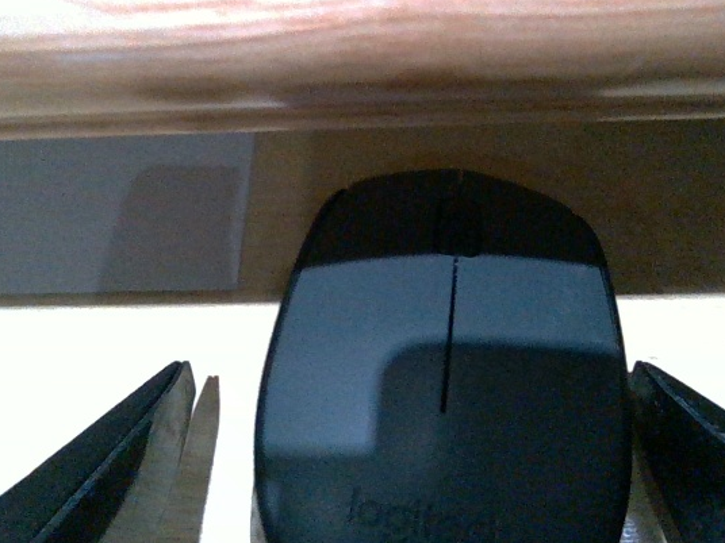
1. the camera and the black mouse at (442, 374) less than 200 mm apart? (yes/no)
Yes
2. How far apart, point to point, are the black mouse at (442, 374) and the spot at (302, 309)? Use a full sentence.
Measured in 3D, the distance from the black mouse at (442, 374) to the spot at (302, 309) is 26 mm.
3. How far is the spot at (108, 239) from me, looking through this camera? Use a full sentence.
Looking through the camera, the spot at (108, 239) is about 127 mm away.
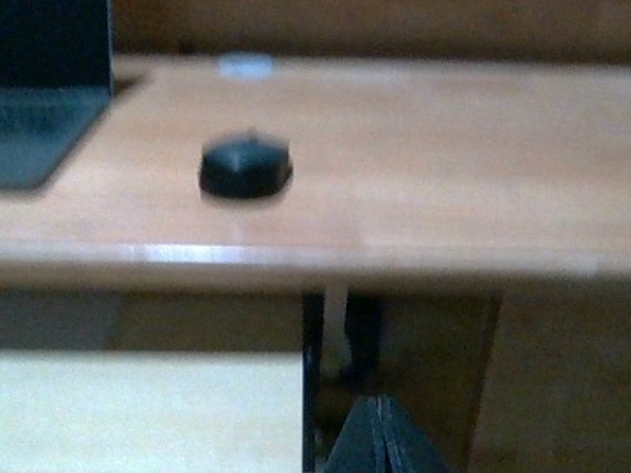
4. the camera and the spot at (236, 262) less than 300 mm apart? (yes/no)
No
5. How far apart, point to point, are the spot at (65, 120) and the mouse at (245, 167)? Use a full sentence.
Measured in 3D, the distance from the spot at (65, 120) to the mouse at (245, 167) is 214 mm.
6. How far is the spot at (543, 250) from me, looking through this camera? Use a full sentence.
Looking through the camera, the spot at (543, 250) is about 429 mm away.
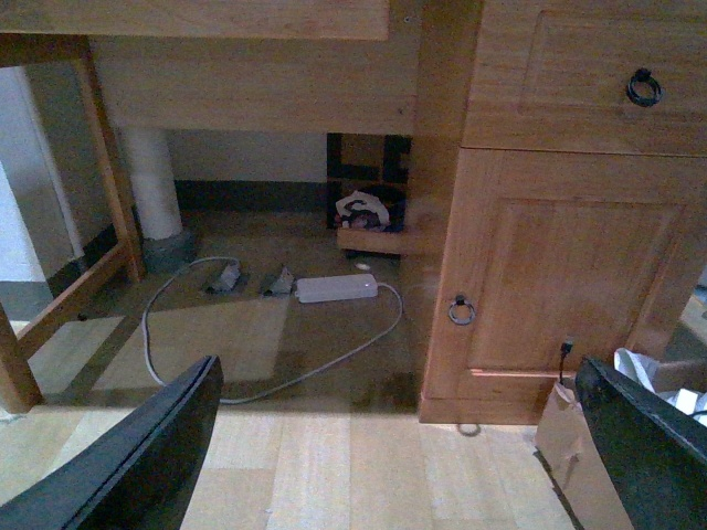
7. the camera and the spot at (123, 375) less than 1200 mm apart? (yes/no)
Yes
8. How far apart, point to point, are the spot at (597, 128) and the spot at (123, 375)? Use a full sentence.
Measured in 3D, the distance from the spot at (597, 128) to the spot at (123, 375) is 968 mm.
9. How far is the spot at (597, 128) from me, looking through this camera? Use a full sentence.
Looking through the camera, the spot at (597, 128) is about 548 mm away.
